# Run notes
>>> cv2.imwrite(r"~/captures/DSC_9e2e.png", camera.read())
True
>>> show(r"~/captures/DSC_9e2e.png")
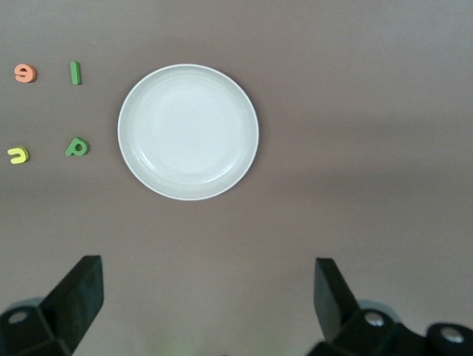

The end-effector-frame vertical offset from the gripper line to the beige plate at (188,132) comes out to 0.021 m up.
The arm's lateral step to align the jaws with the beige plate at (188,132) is 0.055 m left.
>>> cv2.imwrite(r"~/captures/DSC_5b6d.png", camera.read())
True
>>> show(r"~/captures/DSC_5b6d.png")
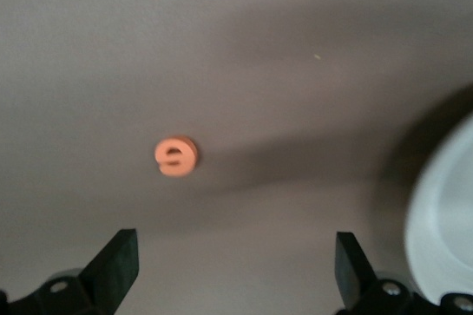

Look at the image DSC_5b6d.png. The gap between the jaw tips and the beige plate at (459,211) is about 0.154 m.
